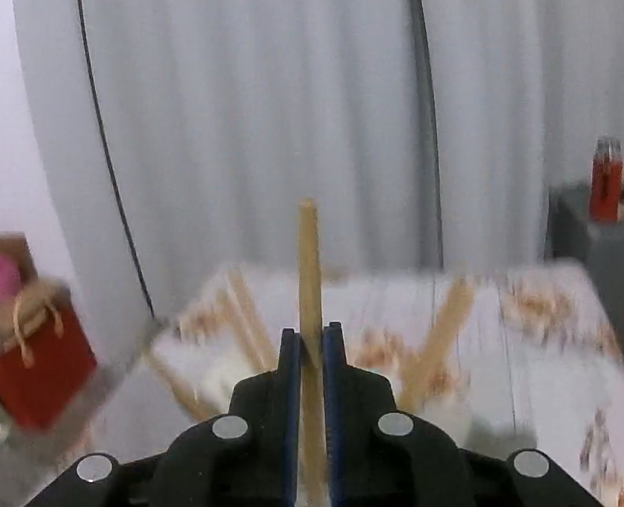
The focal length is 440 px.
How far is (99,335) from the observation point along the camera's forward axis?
1264 millimetres

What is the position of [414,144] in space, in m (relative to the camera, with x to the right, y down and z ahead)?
(0.264, -0.276, 1.080)

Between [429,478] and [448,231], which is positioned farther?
[448,231]

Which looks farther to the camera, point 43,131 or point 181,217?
point 181,217

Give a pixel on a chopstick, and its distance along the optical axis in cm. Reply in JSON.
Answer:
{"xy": [311, 306], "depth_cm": 13.7}

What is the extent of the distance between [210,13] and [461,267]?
936 millimetres

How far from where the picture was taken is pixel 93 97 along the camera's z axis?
119.2 cm

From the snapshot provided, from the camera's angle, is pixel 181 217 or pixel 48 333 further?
pixel 181 217

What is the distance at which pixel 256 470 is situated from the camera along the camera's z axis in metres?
0.07

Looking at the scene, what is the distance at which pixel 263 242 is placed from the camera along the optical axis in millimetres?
1306

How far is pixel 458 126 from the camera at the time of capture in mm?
917

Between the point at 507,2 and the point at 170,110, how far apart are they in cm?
95.2

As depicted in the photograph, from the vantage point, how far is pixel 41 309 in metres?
1.05

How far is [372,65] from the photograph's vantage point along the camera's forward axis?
101.2 cm

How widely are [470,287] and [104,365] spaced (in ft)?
3.90

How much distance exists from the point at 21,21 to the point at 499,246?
4.613ft

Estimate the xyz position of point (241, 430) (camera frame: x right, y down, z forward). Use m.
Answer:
(-0.013, 0.034, 0.078)

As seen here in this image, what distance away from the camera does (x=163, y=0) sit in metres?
1.03
